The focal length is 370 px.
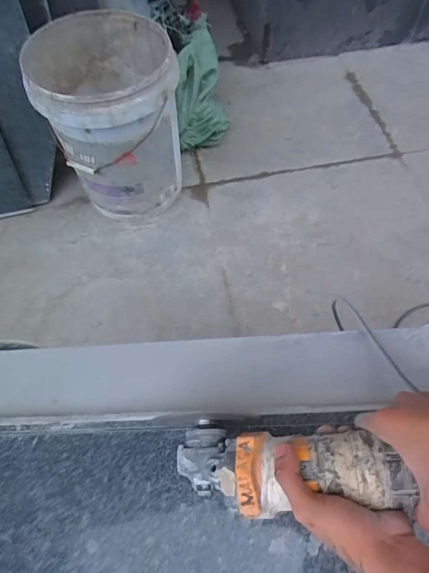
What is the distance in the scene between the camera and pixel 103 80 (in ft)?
3.26

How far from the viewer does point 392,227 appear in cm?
98.9

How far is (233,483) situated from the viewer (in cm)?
31.0

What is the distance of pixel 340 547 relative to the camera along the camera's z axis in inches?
10.58

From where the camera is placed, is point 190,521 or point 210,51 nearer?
point 190,521

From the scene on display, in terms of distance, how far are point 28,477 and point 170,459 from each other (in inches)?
6.08

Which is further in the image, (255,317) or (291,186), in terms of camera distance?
(291,186)

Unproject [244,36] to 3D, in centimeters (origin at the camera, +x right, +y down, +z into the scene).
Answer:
(12.7, -102.4, 155.6)

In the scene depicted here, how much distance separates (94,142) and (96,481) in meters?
0.68

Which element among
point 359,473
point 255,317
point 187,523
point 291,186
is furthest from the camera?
point 291,186

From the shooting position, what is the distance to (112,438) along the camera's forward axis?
16.31 inches

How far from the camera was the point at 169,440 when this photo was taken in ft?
1.33

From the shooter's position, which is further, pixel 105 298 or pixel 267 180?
pixel 267 180

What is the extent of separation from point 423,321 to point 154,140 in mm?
747

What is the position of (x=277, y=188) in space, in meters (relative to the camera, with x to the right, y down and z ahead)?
(0.185, -0.287, 1.094)

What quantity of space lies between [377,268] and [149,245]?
592mm

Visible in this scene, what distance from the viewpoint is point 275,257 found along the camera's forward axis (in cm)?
95.4

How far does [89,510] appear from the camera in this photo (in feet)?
1.25

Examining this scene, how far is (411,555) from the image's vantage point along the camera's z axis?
25.5cm

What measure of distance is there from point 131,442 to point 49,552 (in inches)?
4.83

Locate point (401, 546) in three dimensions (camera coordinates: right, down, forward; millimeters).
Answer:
(136, 189, 261)

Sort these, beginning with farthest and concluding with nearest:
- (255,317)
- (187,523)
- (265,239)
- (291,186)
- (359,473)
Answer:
(291,186) > (265,239) > (255,317) > (187,523) > (359,473)

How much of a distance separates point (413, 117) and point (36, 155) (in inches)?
46.40
